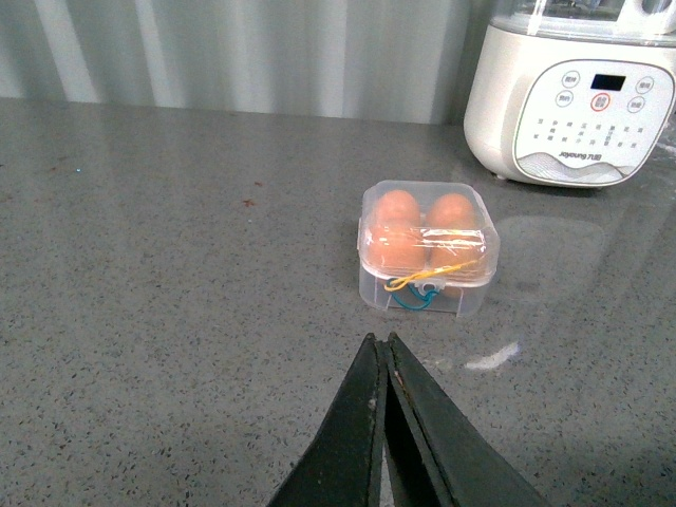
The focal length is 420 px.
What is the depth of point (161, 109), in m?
0.733
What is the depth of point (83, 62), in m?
0.695
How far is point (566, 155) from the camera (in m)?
0.462
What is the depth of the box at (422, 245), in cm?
29.6
